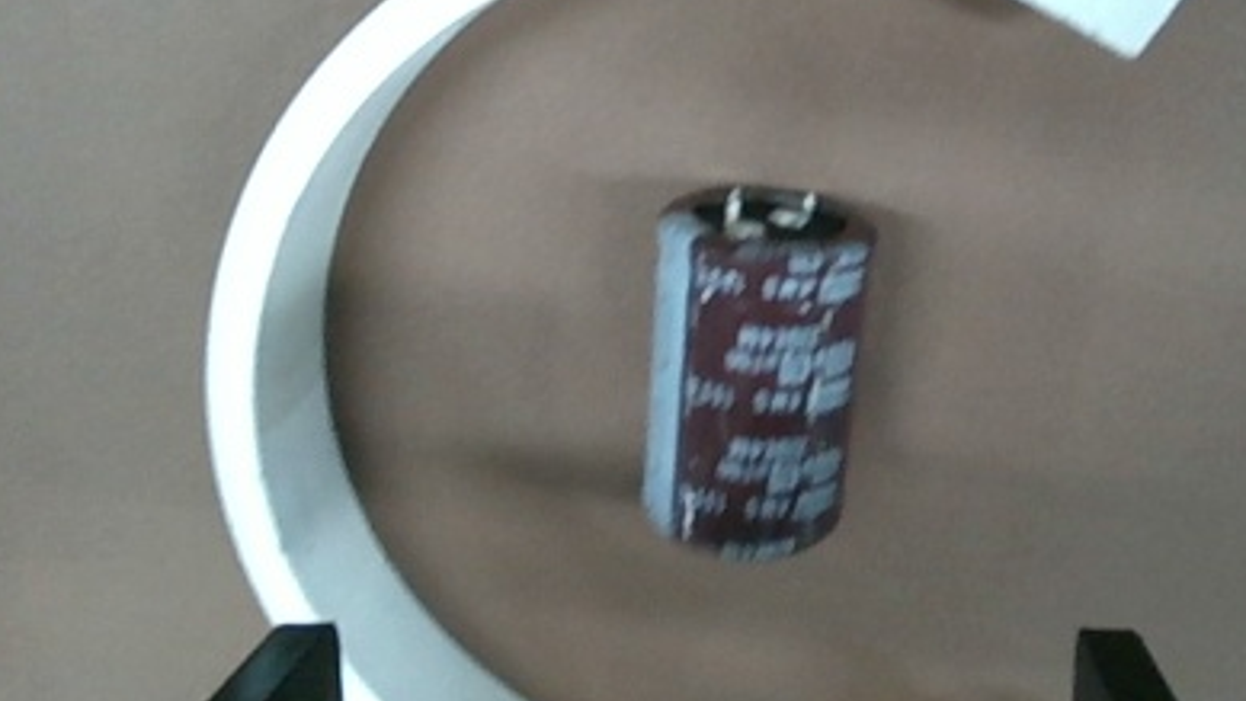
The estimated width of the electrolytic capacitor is 1.1 inches.
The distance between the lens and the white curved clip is 7.0 inches.
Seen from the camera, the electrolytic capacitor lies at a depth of 6.4 inches.
